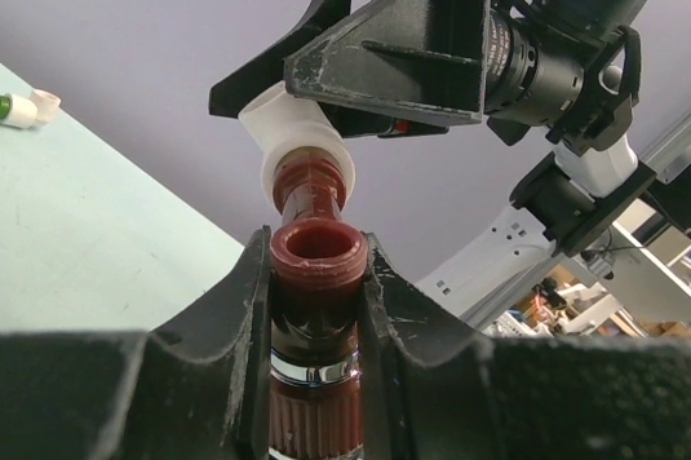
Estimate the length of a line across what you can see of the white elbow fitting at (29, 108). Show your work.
Physical span ≈ 5.1 cm
Endpoints: (11, 105), (55, 114)
Span in pixels = sqrt((55 - 11)^2 + (114 - 105)^2) = 45 px
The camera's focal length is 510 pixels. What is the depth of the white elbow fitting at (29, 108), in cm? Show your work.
Depth = focal length * physical span / span in pixels = 510 * 5.1 / 45 = 57.8 cm
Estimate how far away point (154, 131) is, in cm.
80.7
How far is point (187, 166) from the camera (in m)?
0.824
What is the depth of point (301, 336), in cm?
7.3
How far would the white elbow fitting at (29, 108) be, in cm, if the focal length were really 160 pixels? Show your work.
Depth = focal length * physical span / span in pixels = 160 * 5.1 / 45 = 18.1 cm
